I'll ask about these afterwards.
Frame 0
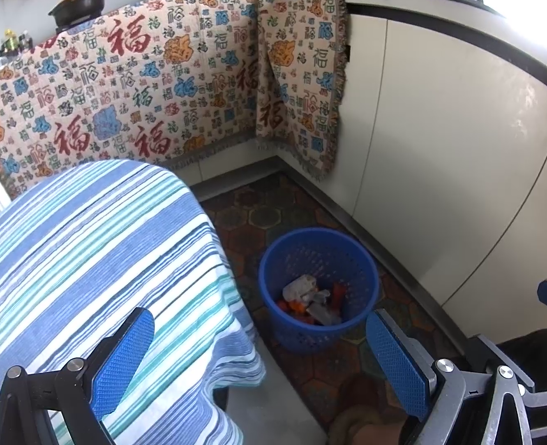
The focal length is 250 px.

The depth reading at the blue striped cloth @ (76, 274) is 0.255 metres.
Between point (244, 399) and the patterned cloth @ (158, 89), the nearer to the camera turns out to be point (244, 399).
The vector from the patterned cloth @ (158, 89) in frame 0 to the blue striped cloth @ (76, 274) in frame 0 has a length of 0.615 metres.
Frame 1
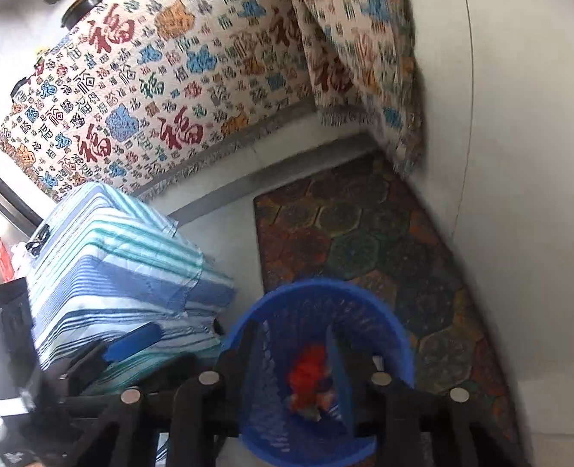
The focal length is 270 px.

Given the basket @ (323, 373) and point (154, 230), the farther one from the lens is the basket @ (323, 373).
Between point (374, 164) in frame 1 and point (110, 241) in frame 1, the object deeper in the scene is point (374, 164) in frame 1.
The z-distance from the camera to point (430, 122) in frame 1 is 0.369 metres.
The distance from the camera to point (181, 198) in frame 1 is 0.823 metres.
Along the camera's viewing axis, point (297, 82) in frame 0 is 0.676 metres out.
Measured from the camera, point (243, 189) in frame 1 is 0.894 metres away.
